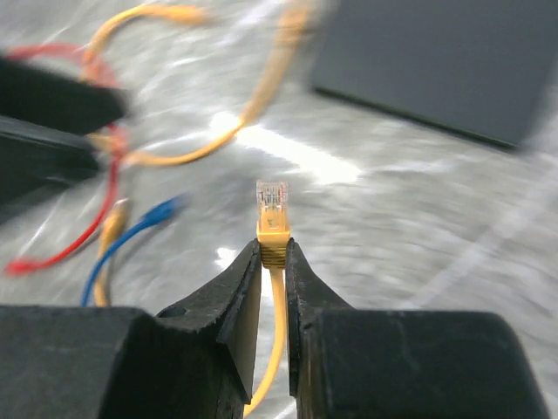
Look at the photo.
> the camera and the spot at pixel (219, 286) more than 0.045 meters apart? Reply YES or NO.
YES.
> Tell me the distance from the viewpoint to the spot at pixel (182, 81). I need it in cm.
30.8
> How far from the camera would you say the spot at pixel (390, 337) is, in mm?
32
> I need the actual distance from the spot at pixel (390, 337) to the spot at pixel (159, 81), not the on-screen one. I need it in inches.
13.2
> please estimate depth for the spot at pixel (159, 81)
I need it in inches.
12.4
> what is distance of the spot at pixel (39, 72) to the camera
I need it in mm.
123
